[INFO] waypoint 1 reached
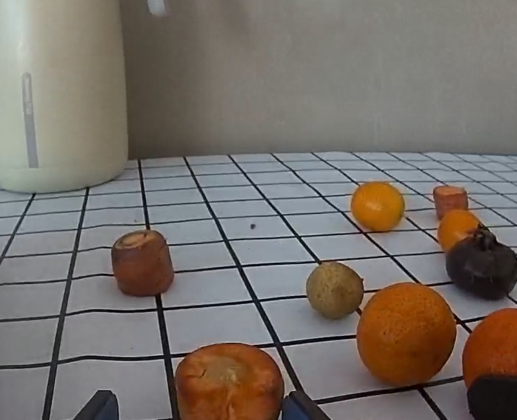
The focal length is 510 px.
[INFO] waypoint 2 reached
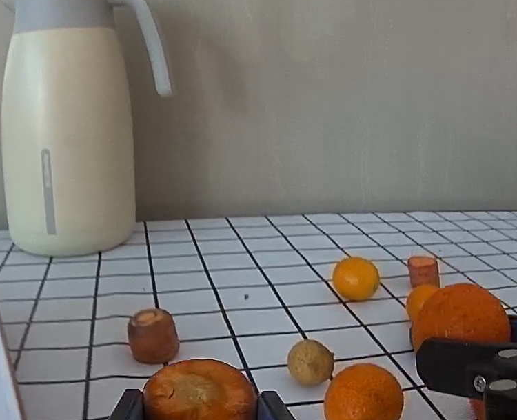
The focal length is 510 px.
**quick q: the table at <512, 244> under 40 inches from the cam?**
yep

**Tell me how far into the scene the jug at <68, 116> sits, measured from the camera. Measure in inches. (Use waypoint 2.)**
Seen from the camera, the jug at <68, 116> lies at a depth of 17.1 inches.

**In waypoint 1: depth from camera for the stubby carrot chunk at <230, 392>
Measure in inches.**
The camera is separated from the stubby carrot chunk at <230, 392> by 5.9 inches.

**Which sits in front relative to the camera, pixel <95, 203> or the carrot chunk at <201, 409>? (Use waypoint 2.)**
Of pixel <95, 203> and the carrot chunk at <201, 409>, the camera is closer to the carrot chunk at <201, 409>.

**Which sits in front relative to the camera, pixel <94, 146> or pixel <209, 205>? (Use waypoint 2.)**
For pixel <94, 146> versus pixel <209, 205>, closer to the camera is pixel <94, 146>.

